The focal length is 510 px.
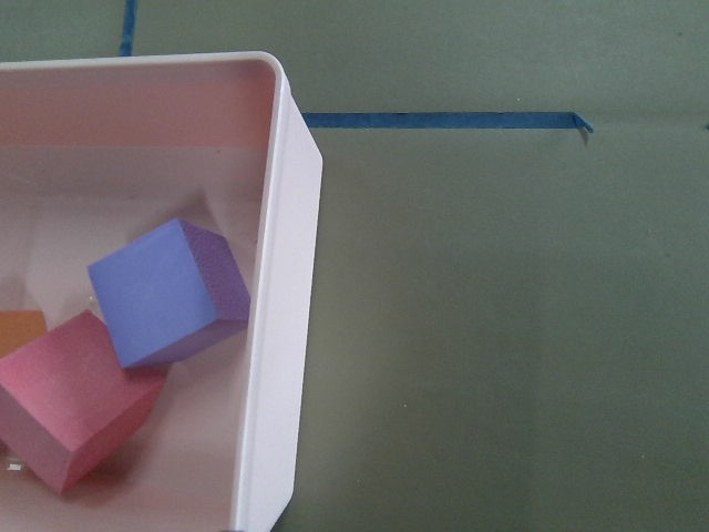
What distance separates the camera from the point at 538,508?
286 millimetres

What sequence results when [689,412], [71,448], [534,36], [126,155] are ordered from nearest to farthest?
[71,448]
[689,412]
[534,36]
[126,155]

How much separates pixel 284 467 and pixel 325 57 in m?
0.259

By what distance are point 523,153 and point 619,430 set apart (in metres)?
0.167

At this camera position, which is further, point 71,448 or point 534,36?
point 534,36

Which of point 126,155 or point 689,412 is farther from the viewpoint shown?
point 126,155

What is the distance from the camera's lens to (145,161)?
35.7 cm

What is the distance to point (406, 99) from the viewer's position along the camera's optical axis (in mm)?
328

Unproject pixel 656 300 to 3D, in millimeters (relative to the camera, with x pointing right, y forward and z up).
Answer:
(168, 286, -20)

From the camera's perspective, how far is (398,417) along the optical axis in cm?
30.6

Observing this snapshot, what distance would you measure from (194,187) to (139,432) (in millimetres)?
165

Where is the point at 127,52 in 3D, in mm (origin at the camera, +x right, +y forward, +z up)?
(-167, 374, 155)

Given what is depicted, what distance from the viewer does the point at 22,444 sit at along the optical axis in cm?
27.6

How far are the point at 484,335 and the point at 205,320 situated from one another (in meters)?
0.159

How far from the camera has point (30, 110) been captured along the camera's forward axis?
314 millimetres

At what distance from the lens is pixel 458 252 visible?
311 millimetres

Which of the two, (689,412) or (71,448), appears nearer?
(71,448)

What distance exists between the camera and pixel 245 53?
9.26 inches

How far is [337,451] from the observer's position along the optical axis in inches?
12.22

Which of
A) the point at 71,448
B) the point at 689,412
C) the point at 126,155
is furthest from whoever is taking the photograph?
the point at 126,155

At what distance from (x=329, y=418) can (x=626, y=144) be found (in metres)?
0.240

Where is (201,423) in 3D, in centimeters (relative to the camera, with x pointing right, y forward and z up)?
(-9.9, 32.6, -10.2)

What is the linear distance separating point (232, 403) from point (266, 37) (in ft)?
0.811
